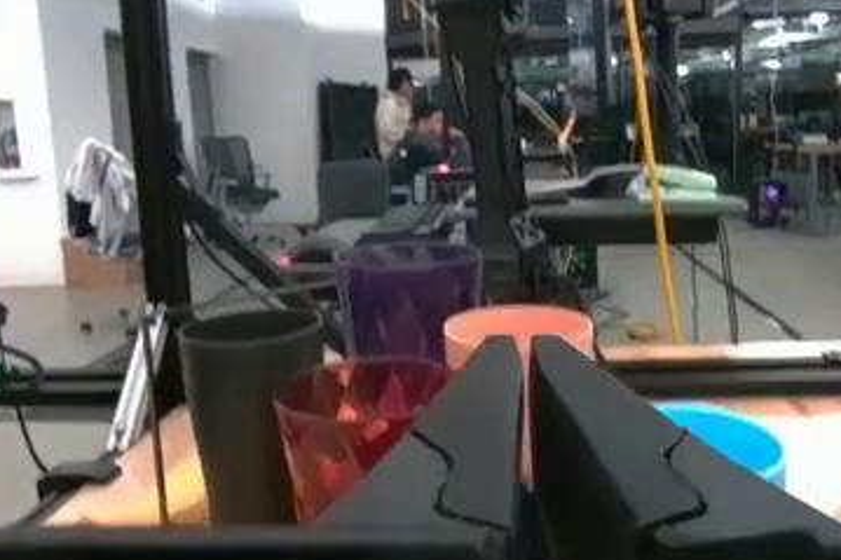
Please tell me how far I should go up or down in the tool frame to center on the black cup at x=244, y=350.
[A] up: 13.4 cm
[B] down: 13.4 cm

[B]

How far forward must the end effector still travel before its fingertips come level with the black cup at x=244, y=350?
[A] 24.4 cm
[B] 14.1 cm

[A]

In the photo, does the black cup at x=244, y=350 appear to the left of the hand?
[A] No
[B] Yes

[B]

